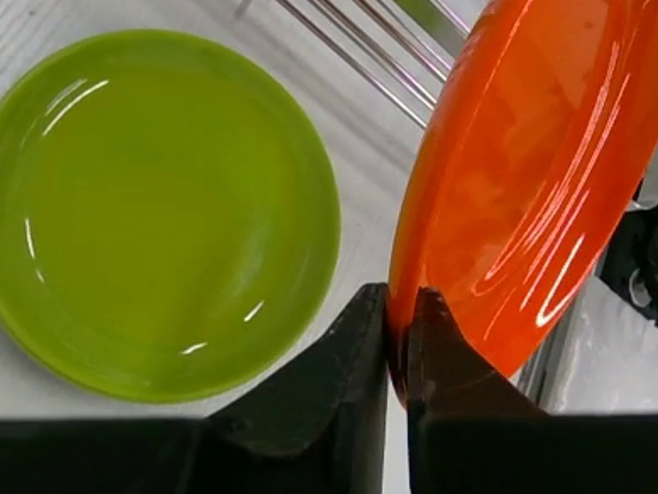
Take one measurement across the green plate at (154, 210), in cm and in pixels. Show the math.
Physical size ≈ 14.9 cm
Edges: (153, 31), (153, 400)
Size in the image = 400 − 31 = 369 px
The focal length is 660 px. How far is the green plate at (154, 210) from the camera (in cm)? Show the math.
Depth = focal length × physical size ÷ size in the image = 660 × 14.9 ÷ 369 = 26.7 cm
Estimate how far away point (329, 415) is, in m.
0.077
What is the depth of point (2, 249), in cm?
23.3
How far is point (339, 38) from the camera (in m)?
0.361
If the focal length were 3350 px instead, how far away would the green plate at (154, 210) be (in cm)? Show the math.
Depth = focal length × physical size ÷ size in the image = 3350 × 14.9 ÷ 369 = 135.3 cm
